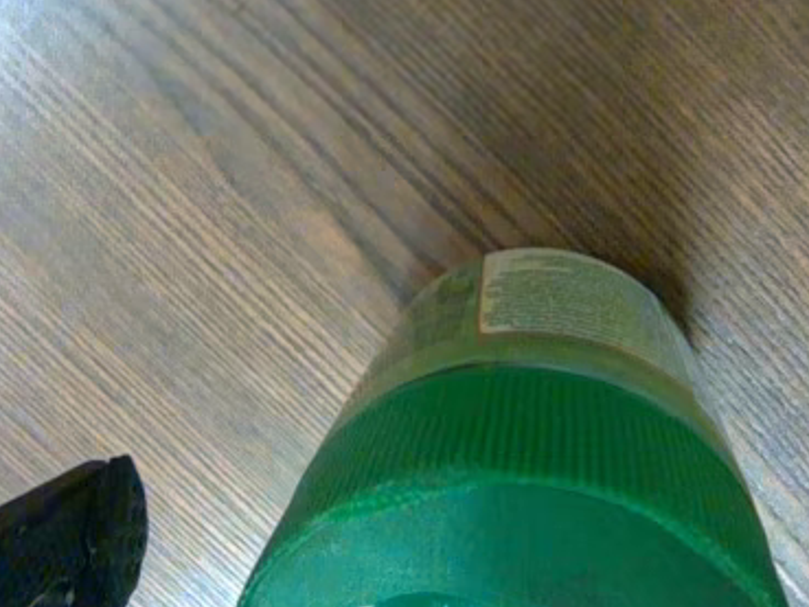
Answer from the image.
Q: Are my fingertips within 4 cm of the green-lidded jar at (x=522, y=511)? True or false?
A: True
